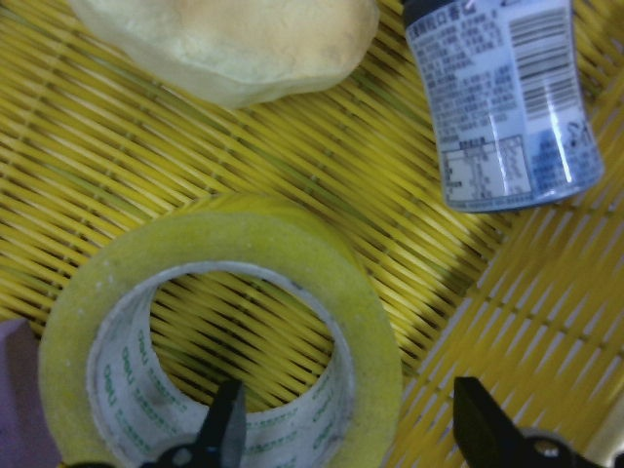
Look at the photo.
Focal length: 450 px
[request] Depth to point x=199, y=205, please.
a. 7.1 cm
b. 15.1 cm
[reply] b
[request] What's the depth to point x=586, y=288?
a. 15.1 cm
b. 24.2 cm
c. 38.7 cm
[reply] a
[request] Could you check if point x=191, y=409 is closer to the camera than 10 cm?
a. No
b. Yes
[reply] a
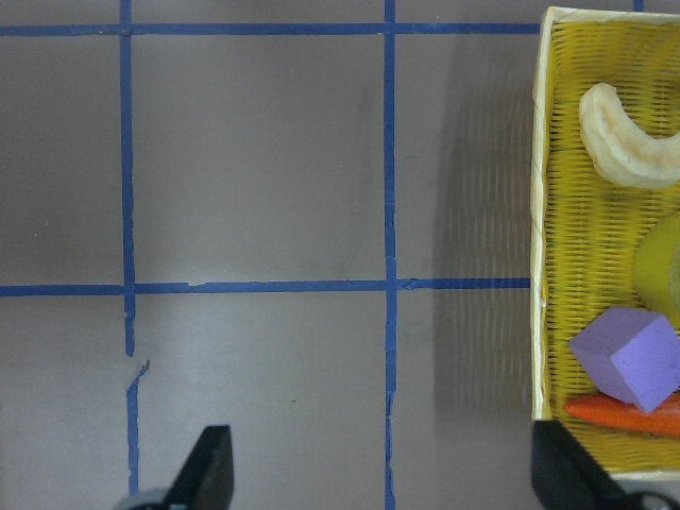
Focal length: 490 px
[request] Depth to point x=209, y=369, please.
a. 46.9 cm
b. 22.0 cm
[reply] a
[request] What's the depth to point x=183, y=315?
a. 23.9 cm
b. 46.5 cm
c. 12.3 cm
[reply] b
[request] Could you check if point x=396, y=150 is closer to the camera than 80 cm?
a. Yes
b. No
[reply] a
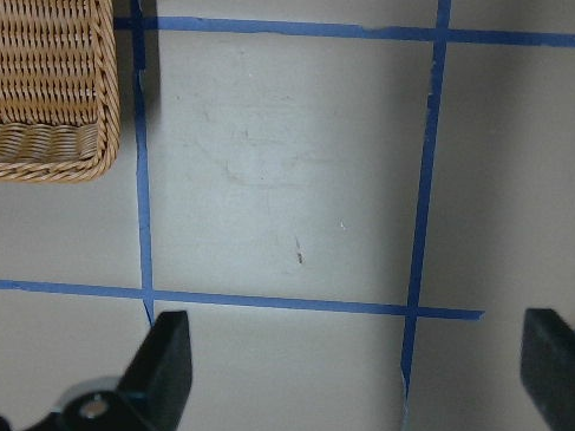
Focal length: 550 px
[request] Depth to point x=69, y=306, please.
a. 32.0 cm
b. 51.0 cm
[reply] b
[request] What's the depth to point x=74, y=312?
a. 51.1 cm
b. 24.3 cm
[reply] a
[request] Could you check if point x=542, y=215 is closer to the camera than 100 cm?
a. No
b. Yes
[reply] b
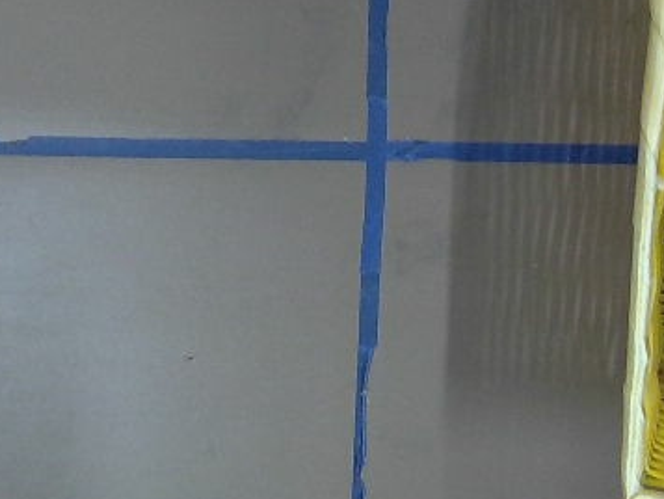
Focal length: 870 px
[request] Depth to point x=369, y=231, please.
a. 19.8 cm
b. 67.0 cm
c. 29.7 cm
d. 44.6 cm
[reply] d
[request] What's the depth to point x=23, y=13?
a. 42.0 cm
b. 20.1 cm
[reply] a
[request] Could you check if point x=160, y=239 is closer to the camera than 18 cm?
a. No
b. Yes
[reply] a
